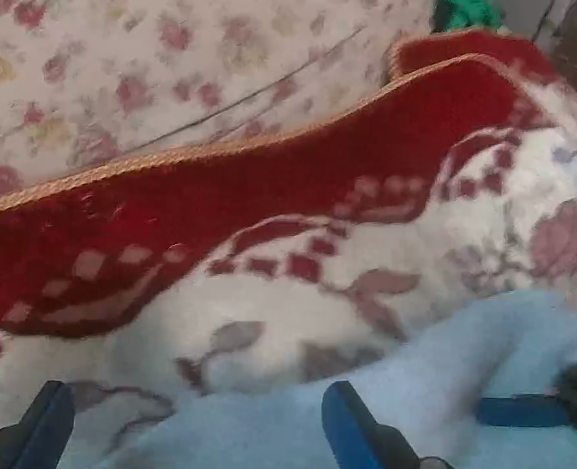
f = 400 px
> Is it pixel (162,34) or pixel (540,226) that's closer to the camera?
pixel (162,34)
> quick check: pixel (412,416) or pixel (363,324) closer to cam?
pixel (412,416)
> I want to know how far pixel (45,303) is from the camera. Give it in inches.
around 8.1 in
> the camera and pixel (438,203) less than 29 in apart? Write 1 for yes and 0 for no.
1
